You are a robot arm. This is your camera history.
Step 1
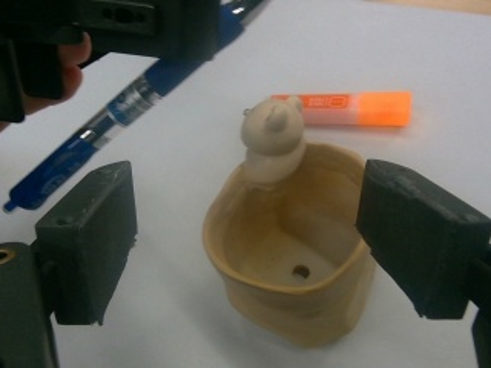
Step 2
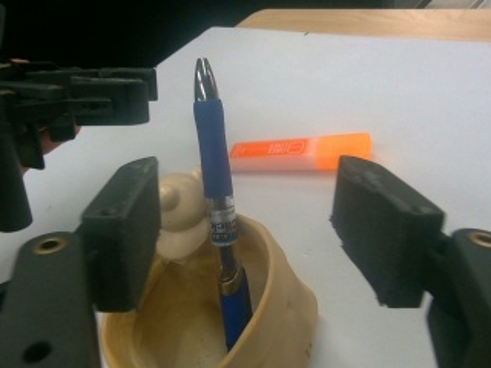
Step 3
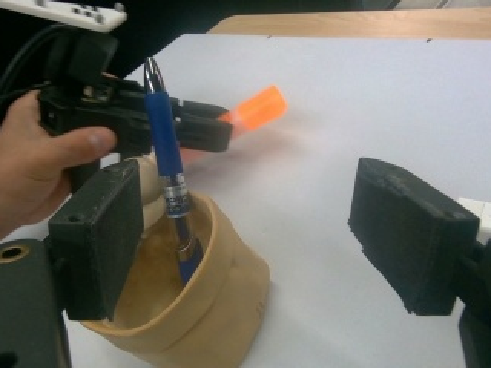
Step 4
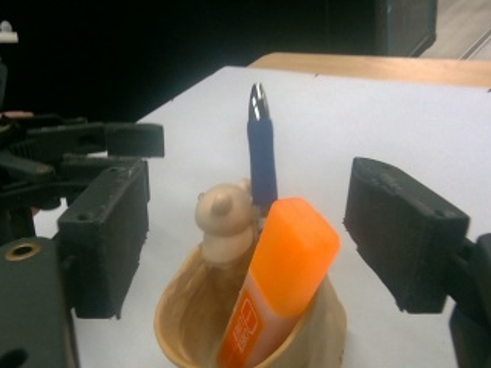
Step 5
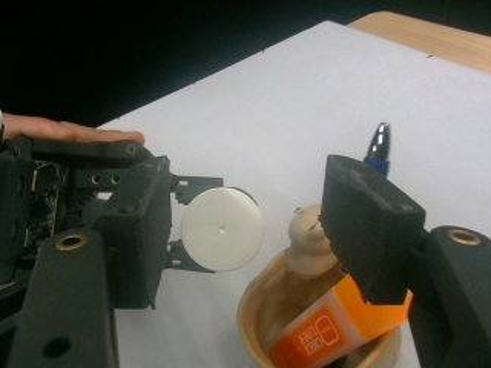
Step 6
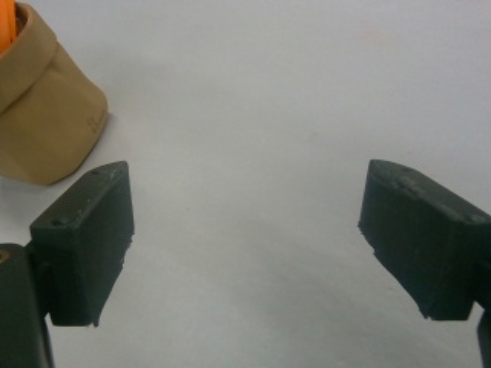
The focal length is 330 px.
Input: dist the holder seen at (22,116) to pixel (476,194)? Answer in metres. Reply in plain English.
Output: They're about 0.221 meters apart.
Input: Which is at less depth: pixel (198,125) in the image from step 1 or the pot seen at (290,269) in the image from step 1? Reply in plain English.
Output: The nearer one is the pot seen at (290,269) in the image from step 1.
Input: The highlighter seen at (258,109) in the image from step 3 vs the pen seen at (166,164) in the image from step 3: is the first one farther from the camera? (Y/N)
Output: Y
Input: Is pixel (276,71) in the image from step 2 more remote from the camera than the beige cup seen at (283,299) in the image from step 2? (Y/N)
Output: Y
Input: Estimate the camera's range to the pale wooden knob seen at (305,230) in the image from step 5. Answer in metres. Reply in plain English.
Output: I'd estimate 0.159 meters.
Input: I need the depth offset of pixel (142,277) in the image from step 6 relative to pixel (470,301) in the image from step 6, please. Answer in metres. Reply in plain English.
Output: My estimate is 0.081 meters.
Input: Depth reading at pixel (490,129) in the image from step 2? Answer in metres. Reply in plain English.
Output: Pixel (490,129) in the image from step 2 sits about 0.234 meters away.
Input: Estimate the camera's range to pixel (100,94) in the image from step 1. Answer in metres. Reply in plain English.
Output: I'd estimate 0.382 meters.
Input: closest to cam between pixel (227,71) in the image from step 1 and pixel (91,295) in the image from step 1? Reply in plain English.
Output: Pixel (91,295) in the image from step 1.
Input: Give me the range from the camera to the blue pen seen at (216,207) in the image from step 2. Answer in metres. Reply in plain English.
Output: The depth is 0.133 meters.
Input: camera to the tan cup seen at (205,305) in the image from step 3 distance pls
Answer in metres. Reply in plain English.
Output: It's roughly 0.136 meters from the lens.
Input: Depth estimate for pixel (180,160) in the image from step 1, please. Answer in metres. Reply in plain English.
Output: I'd say 0.282 meters.
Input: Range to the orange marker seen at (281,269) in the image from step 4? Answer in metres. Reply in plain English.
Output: It's 0.120 meters away.
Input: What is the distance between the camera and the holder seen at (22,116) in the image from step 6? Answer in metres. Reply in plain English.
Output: 0.158 meters, roughly.
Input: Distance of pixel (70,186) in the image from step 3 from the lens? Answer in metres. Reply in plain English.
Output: 0.252 meters, roughly.
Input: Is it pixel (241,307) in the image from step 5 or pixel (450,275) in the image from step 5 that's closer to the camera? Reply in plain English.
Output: That would be pixel (450,275) in the image from step 5.
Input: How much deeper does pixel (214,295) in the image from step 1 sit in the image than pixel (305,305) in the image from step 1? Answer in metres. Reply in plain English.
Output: Pixel (214,295) in the image from step 1 sits 0.077 meters further back.
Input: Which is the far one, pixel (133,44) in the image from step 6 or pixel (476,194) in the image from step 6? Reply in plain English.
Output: Probably pixel (133,44) in the image from step 6.
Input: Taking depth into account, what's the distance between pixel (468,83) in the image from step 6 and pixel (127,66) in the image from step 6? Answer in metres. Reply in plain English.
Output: About 0.229 meters apart.
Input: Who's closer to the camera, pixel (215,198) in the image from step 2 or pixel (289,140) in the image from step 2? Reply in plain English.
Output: Pixel (215,198) in the image from step 2, by the look of it.
